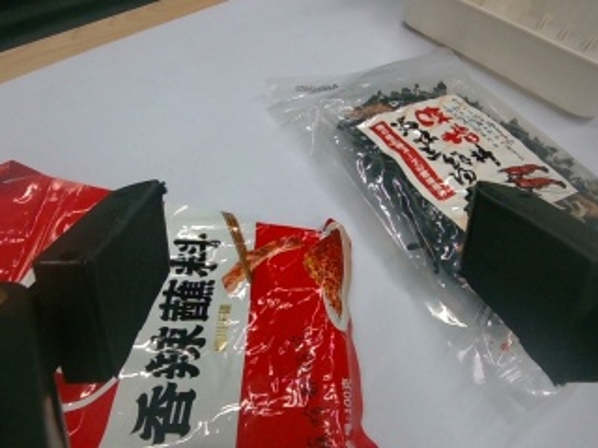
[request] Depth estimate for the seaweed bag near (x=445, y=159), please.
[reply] I'd estimate 28 centimeters.
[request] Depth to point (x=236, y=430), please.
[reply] Looks like 17 centimeters.
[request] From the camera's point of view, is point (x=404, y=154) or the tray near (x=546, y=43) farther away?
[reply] The tray near (x=546, y=43), I'd say.
